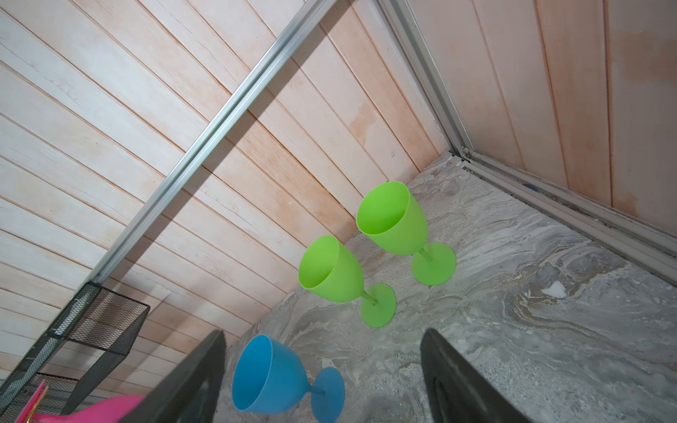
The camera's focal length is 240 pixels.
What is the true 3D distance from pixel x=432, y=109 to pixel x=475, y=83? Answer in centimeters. 11.8 centimeters.
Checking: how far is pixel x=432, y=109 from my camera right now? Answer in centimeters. 49.6 centimeters.
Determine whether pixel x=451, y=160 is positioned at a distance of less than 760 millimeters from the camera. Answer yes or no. Yes.
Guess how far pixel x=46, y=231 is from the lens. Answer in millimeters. 477 millimeters.
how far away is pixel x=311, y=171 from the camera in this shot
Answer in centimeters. 52.4 centimeters.
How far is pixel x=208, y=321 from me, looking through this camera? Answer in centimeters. 66.9 centimeters.
